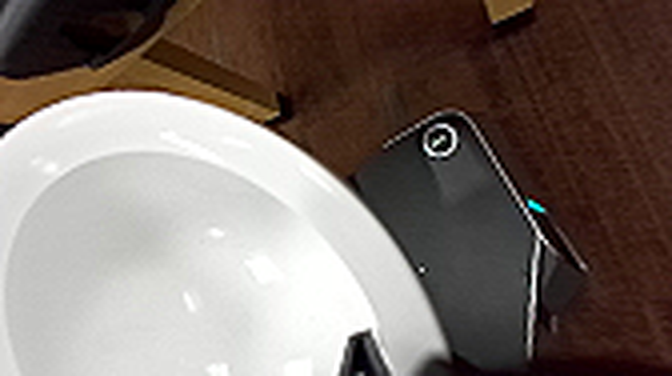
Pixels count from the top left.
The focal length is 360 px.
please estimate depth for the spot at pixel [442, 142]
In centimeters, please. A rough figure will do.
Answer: 58 cm
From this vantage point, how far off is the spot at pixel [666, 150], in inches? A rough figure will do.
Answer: 26 in
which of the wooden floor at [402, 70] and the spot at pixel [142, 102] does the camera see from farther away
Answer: the wooden floor at [402, 70]
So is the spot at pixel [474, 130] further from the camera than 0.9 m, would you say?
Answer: no
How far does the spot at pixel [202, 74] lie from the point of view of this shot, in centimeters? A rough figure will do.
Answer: 87 cm
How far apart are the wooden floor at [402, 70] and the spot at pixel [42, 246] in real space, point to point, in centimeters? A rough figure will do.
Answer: 90 cm
